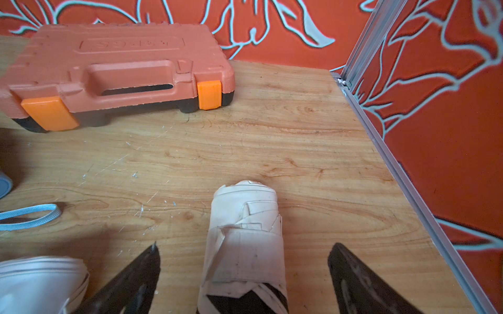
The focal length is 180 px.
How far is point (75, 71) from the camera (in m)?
0.207
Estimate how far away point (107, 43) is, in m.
0.255
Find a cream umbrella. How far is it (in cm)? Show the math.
Pixel: (243, 217)
Edge pixels: (206, 247), (283, 247)
Apparent span = 283 - 206 = 77 px
Real span ≈ 5.7 cm
Depth = focal length × real span / apparent span = 180 × 5.7 / 77 = 13.3 cm
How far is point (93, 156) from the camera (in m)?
0.204
